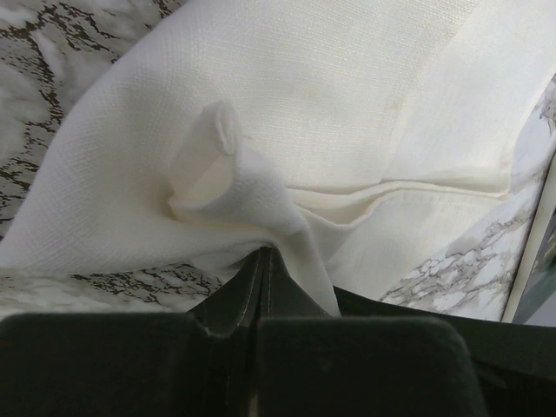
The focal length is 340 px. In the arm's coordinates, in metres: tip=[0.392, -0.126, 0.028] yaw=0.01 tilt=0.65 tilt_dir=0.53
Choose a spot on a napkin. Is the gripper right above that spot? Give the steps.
Napkin: at (304, 104)
Going straight down, the gripper lands at: (250, 239)
Error right in the image ≈ 0.028 m
Error up in the image ≈ 0.058 m
Image right, in the arm's axes = (cos(yaw), sin(yaw)) = (cos(0.01), sin(0.01)) = (1.000, 0.010)
Image up, in the arm's axes = (-sin(yaw), cos(yaw)) = (-0.010, 1.000)
Move = error right · image right + error up · image up = 0.028 · (1.000, 0.010) + 0.058 · (-0.010, 1.000) = (0.027, 0.058) m
Goal = tip + move = (0.392, -0.126) + (0.027, 0.058) = (0.419, -0.068) m
Length of the move = √(0.027² + 0.058²) = 0.064 m
Lined up (within 0.02 m)? 0.064 ≥ 0.02, so no
